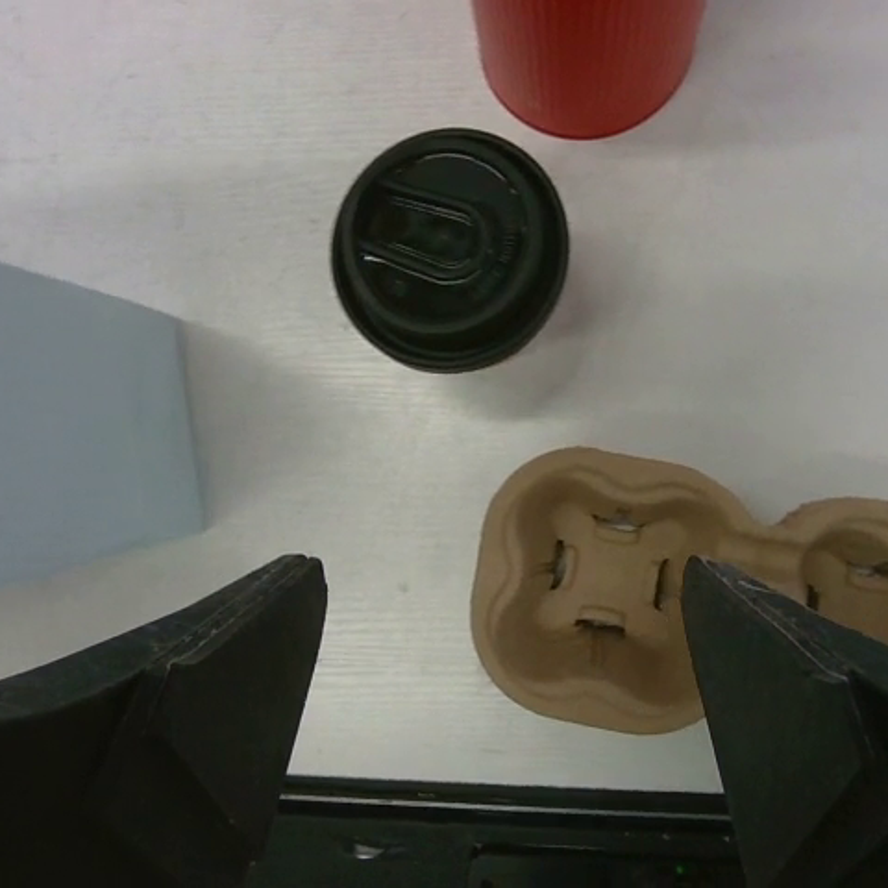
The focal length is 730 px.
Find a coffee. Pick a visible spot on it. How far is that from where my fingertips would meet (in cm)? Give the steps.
Where the fingertips would meet: at (488, 533), depth ≈ 14.9 cm
Coffee: at (448, 246), depth ≈ 25.2 cm
Forward = object depth - fingertip depth = 25.2 - 14.9 = 10.3 cm
Right of the fingertips ≈ -1.6 cm
Down from the fingertips ≈ -8.6 cm
Straight-line distance = √(forward² + right² + down²) = √(10.3² + (-1.6)² + (-8.6)²) = 13.5 cm
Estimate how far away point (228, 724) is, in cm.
9.6
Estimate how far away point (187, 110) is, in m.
0.37
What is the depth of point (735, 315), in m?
0.34
